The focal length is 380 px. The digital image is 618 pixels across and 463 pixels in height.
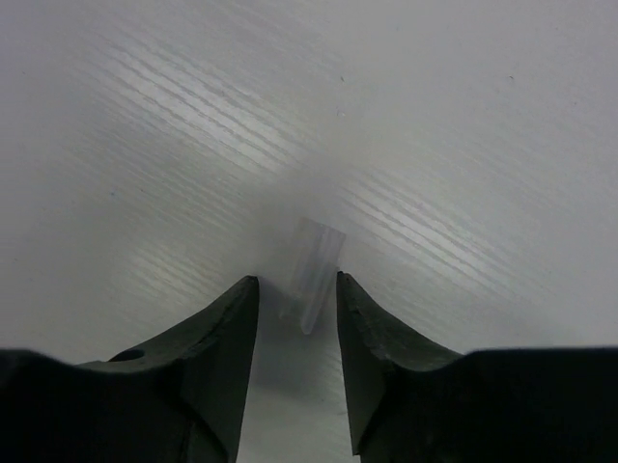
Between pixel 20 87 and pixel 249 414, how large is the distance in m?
0.150

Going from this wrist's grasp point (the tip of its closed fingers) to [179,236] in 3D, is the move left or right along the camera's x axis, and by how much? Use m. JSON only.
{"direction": "left", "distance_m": 0.045}

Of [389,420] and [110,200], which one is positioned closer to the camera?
[389,420]

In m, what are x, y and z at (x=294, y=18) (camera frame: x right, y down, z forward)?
(-0.006, -0.078, 0.138)

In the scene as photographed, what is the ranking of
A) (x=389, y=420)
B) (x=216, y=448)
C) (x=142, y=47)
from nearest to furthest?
(x=389, y=420) → (x=216, y=448) → (x=142, y=47)

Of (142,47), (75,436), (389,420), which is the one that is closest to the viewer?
(75,436)

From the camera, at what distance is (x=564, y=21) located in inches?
5.65

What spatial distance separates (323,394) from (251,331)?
0.050 m

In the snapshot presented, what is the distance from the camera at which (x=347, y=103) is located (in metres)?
0.142

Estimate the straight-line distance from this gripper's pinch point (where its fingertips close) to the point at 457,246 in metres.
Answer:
0.065

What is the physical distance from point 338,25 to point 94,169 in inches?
4.11

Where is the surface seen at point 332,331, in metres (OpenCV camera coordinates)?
(0.009, 0.039, 0.153)

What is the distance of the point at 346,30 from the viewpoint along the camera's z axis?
0.139 metres

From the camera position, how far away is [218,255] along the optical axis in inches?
5.77

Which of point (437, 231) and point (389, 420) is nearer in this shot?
point (389, 420)

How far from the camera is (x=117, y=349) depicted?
0.149m

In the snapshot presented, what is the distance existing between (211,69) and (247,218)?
0.056 meters

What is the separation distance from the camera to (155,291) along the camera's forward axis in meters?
0.147

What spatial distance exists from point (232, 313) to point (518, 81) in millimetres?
136

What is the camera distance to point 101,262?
0.473 feet

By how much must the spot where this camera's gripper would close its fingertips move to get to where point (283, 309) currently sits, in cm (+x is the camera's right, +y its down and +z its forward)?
(-0.6, 1.0, 0.2)

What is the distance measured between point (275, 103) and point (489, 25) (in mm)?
86

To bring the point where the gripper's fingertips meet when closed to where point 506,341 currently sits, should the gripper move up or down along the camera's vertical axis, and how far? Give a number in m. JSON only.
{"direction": "down", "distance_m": 0.026}

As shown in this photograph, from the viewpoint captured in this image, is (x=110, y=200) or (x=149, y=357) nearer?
(x=149, y=357)

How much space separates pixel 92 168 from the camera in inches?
5.50

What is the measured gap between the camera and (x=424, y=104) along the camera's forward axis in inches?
5.68

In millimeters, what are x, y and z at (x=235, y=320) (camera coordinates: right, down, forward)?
(-20, 23, 102)
